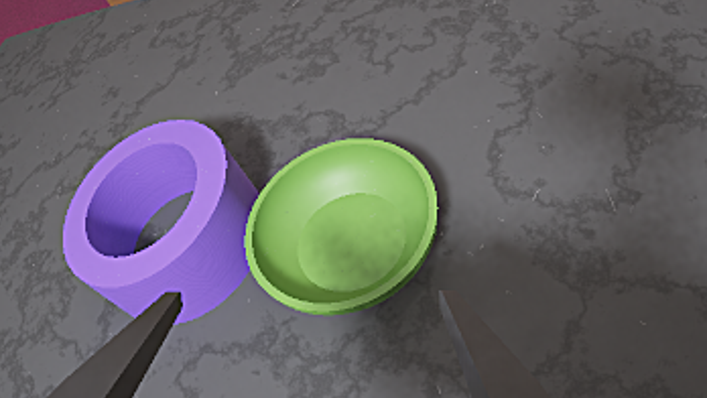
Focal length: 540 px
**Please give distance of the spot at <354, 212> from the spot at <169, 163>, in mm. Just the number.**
119

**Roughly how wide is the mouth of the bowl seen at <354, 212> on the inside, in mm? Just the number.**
90

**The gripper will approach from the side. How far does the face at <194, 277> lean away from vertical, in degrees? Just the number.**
0

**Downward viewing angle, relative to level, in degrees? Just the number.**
51

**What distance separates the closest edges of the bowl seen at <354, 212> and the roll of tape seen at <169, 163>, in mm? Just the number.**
4

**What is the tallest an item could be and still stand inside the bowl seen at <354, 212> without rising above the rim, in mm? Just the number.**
22

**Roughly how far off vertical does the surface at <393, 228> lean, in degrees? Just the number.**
89

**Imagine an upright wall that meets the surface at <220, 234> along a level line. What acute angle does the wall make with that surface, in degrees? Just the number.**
0

